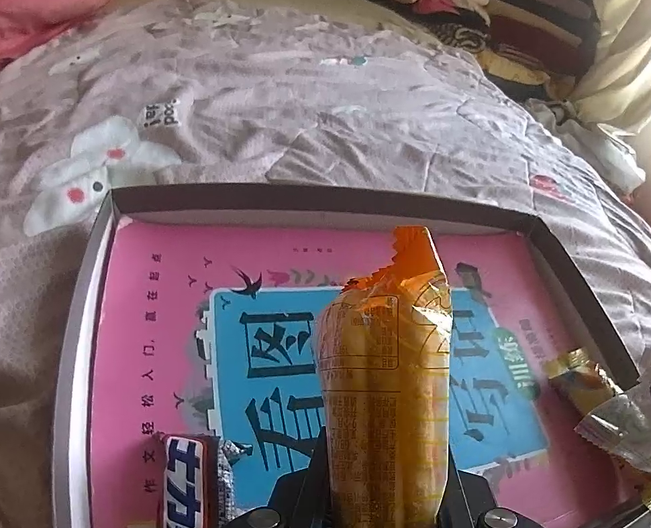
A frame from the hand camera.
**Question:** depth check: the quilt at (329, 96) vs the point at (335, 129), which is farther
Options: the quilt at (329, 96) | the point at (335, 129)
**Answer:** the quilt at (329, 96)

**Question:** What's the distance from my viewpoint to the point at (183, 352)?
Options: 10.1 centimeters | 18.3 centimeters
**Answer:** 18.3 centimeters

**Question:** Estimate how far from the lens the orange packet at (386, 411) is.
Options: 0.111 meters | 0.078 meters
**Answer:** 0.078 meters

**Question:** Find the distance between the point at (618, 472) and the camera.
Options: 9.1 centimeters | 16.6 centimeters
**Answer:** 16.6 centimeters

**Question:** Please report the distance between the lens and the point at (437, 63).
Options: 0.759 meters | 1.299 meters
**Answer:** 0.759 meters

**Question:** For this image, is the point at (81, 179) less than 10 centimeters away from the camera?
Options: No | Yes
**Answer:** No

